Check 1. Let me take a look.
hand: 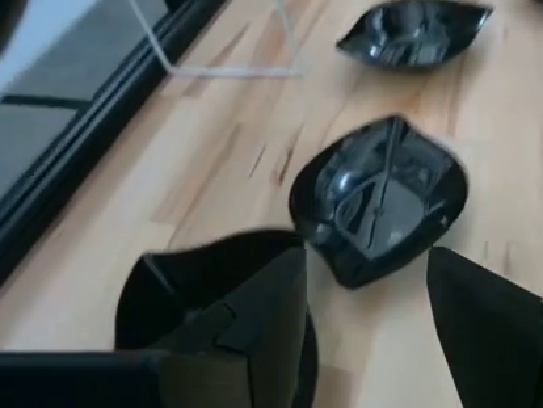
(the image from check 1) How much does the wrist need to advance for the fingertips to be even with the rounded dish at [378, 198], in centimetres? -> ~10.3 centimeters.
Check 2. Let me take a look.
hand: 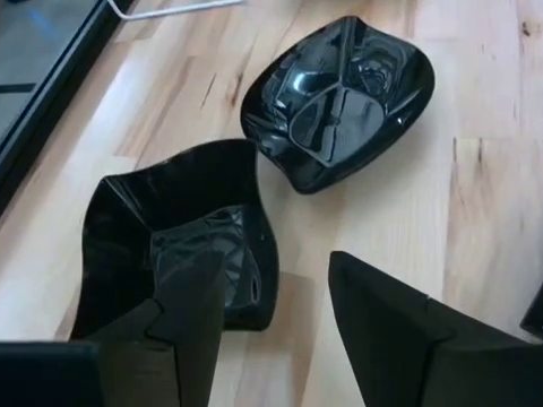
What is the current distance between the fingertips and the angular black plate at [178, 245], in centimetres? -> ~8.9 centimeters.
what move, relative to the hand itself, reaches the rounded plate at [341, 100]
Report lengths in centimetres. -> Right: 3.4 centimeters, up: 4.3 centimeters, forward: 8.2 centimeters.
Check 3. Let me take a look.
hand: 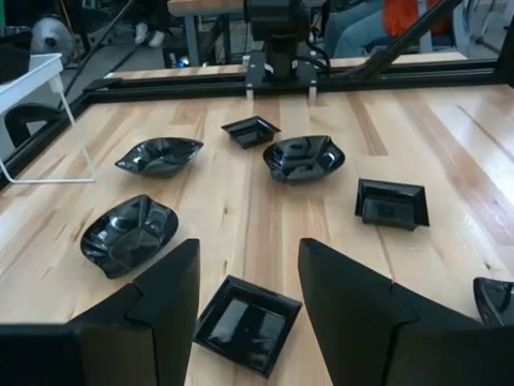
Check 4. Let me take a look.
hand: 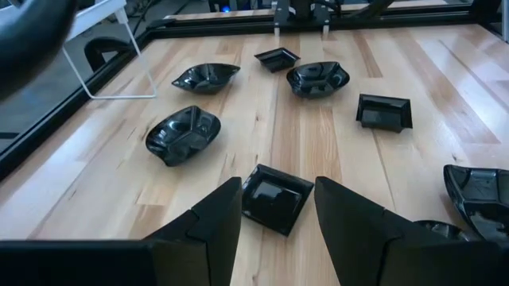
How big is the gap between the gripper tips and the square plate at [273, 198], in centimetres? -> ~14.2 centimeters.
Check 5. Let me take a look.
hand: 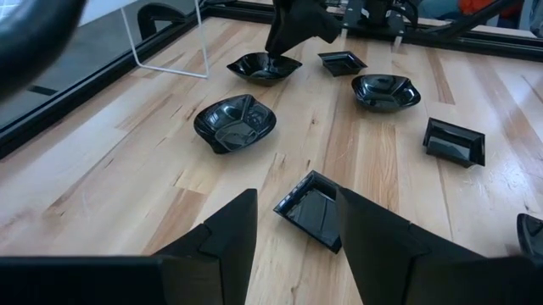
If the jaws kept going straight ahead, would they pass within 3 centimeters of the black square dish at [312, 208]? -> No.
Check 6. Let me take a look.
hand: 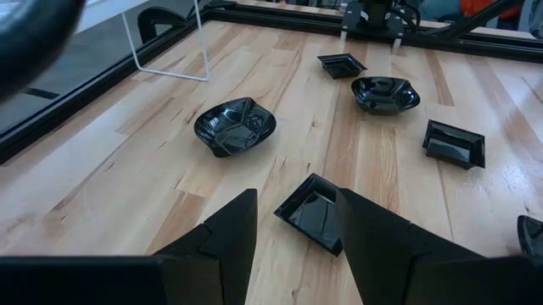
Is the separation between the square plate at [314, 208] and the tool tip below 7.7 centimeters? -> No.
